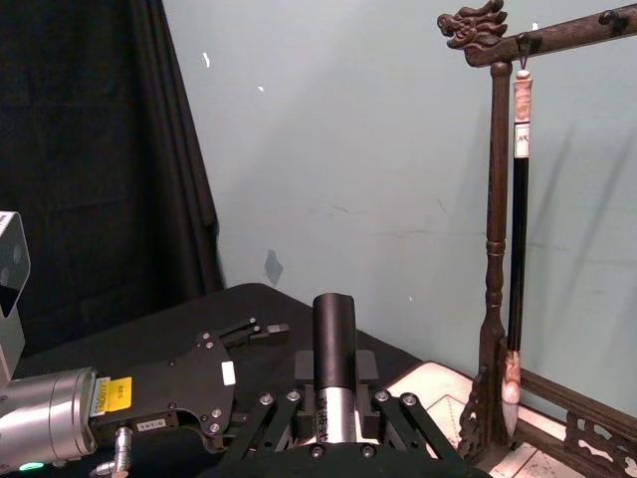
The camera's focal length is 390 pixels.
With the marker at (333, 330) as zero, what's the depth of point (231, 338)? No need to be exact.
About 0.17 m.

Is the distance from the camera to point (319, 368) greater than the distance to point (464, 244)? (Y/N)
N.

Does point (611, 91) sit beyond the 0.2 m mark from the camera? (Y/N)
Y.

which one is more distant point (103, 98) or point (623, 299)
Point (103, 98).

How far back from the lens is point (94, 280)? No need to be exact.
About 0.86 m.

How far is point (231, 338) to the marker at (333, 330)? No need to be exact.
About 0.19 m.

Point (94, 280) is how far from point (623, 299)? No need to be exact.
About 0.93 m.

